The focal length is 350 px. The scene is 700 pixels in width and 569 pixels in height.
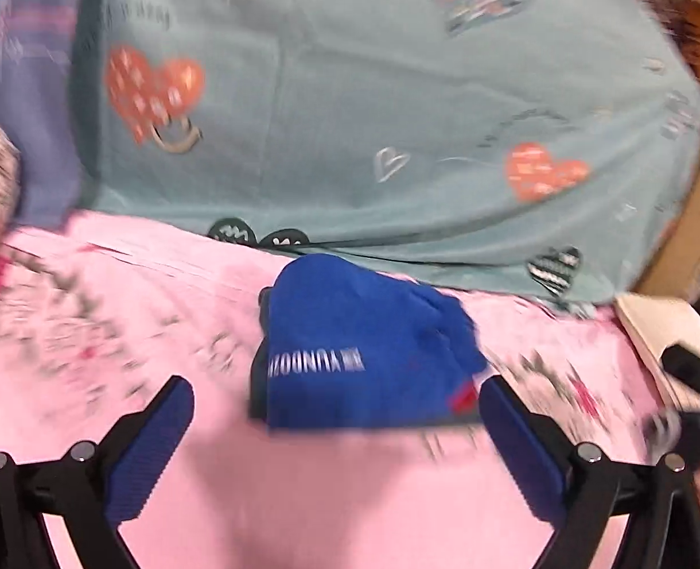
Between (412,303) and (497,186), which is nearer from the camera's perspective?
(412,303)

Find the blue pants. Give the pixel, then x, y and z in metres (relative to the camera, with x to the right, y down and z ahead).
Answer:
(364, 349), at (0.013, 0.061, 0.329)

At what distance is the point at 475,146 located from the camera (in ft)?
1.506

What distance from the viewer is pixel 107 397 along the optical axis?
0.262 meters

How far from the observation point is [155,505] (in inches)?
8.21

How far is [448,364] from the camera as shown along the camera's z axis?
0.342 metres

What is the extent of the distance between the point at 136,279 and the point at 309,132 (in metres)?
0.284

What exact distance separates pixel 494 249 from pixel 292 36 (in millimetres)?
444

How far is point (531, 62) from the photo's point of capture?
385 mm

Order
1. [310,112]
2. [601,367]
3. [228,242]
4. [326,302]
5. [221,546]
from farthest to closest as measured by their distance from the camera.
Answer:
1. [601,367]
2. [228,242]
3. [310,112]
4. [326,302]
5. [221,546]

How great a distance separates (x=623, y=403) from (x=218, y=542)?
2.352ft

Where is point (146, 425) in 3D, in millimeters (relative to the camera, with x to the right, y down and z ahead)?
(-52, 37, 75)

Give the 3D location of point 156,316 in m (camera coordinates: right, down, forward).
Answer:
(-0.216, 0.036, 0.351)

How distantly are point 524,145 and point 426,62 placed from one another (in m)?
0.204

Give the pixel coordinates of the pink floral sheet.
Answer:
(312, 533)

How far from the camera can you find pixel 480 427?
0.371 metres

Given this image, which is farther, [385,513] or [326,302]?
[326,302]

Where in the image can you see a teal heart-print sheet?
(391, 103)

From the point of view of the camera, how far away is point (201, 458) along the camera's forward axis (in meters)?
0.257

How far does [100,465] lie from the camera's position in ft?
0.192
